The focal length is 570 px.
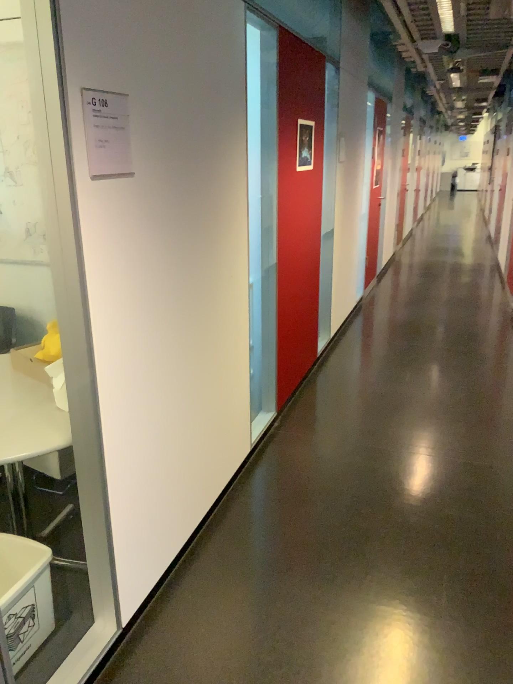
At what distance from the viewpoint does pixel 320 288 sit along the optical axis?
13.9ft

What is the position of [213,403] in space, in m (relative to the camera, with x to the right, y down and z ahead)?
(-0.18, 0.30, 2.47)

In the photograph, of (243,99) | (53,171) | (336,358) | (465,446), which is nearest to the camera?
(53,171)

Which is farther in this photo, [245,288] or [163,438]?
[245,288]

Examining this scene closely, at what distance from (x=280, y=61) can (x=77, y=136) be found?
198 centimetres

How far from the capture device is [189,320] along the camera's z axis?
2139 millimetres

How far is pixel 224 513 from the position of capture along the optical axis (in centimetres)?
259

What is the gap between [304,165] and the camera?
3529mm

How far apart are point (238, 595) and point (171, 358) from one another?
2.98 ft

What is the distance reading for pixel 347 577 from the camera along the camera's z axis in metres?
2.17

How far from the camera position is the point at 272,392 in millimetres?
3398

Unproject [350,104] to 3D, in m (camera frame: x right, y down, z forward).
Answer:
(0.81, -1.98, 4.88)

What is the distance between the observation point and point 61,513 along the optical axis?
255 centimetres

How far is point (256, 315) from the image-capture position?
310cm

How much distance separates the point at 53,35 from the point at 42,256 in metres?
1.75

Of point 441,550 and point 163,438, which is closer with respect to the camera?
point 163,438

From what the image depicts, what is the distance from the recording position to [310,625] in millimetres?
1947

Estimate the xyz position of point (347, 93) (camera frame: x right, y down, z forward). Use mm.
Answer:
(782, -2048, 4832)

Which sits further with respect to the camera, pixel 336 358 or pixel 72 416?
pixel 336 358

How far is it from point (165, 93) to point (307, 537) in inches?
70.9

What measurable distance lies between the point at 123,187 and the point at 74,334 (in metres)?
0.44

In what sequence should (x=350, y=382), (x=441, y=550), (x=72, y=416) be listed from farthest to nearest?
(x=350, y=382)
(x=441, y=550)
(x=72, y=416)

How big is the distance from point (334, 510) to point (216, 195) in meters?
1.48
